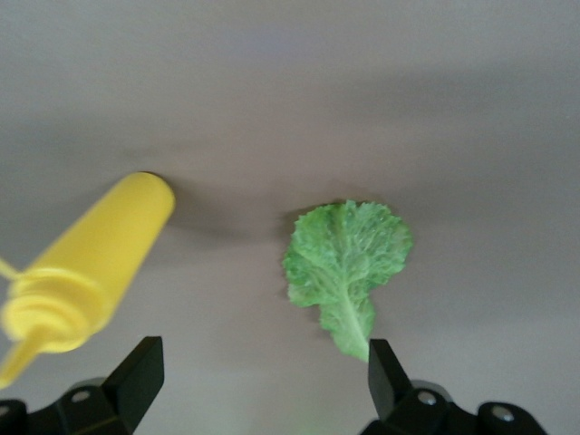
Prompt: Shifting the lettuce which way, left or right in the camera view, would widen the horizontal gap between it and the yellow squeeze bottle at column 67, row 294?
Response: right

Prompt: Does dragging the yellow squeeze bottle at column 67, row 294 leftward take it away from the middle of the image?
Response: yes

